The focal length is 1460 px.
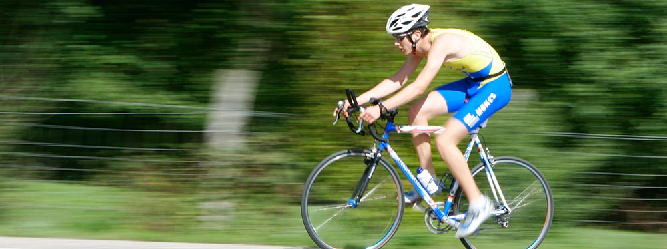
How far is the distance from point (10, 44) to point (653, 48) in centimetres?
648

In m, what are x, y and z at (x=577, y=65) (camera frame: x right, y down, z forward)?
(2.12, -0.51, 12.70)

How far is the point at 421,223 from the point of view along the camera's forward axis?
11.8m

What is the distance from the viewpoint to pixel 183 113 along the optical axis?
43.3ft

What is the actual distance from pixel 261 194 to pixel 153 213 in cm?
96

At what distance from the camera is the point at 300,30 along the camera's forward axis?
508 inches

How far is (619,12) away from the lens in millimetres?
12734

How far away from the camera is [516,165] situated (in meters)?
10.1

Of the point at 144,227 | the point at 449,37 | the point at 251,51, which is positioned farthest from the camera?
the point at 251,51

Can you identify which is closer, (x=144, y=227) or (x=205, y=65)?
(x=144, y=227)

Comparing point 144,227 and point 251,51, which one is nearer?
point 144,227

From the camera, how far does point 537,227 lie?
408 inches

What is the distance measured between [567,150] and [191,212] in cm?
321

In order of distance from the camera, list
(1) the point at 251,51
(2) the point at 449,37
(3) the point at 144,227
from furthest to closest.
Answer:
(1) the point at 251,51 > (3) the point at 144,227 > (2) the point at 449,37

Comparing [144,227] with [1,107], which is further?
[1,107]

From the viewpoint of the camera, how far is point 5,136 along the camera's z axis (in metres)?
12.9

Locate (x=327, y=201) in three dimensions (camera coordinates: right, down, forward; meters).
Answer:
(-0.04, 0.52, 9.82)

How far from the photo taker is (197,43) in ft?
47.8

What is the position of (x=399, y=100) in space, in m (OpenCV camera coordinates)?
(0.41, -0.15, 9.09)

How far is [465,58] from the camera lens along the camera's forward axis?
30.5 feet

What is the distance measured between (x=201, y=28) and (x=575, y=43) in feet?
12.5

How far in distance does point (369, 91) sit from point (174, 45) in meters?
5.30

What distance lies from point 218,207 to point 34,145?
1.87 metres
